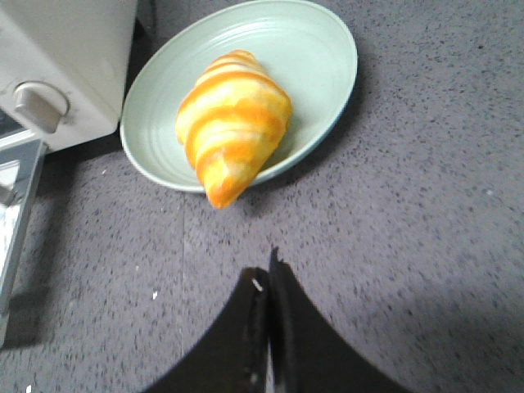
Prompt: How big is the sideways gap from the hand to the plate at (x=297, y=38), and which way?
Options: 2.7 cm to the left | 2.7 cm to the right
Response: 2.7 cm to the right

Prompt: Follow the gripper's pointing line: does it get within 2 cm of the bread?
Options: No | Yes
Response: No

Prompt: Along the approach axis only, how far from the fingertips to the plate?
Options: 12.4 cm | 26.8 cm
Response: 26.8 cm

Prompt: Tool tip moves 9.3 cm along its heading. Still short of the bread afterwards?
Options: No | Yes
Response: Yes

Prompt: Using the camera on the wrist, should the hand be nudged up or down to point right at the plate?
Options: up | down
Response: up

